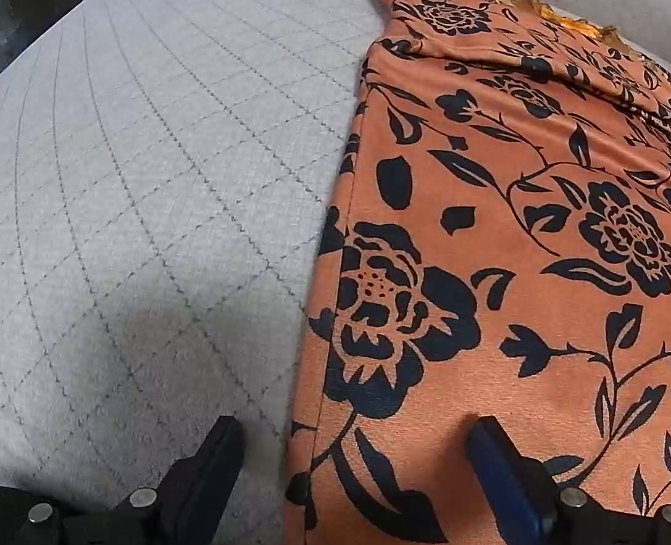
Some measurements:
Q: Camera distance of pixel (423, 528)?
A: 3.9 inches
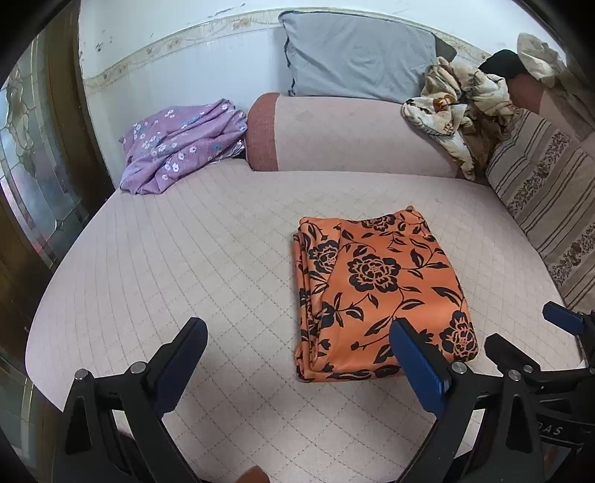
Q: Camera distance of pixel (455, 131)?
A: 22.1 inches
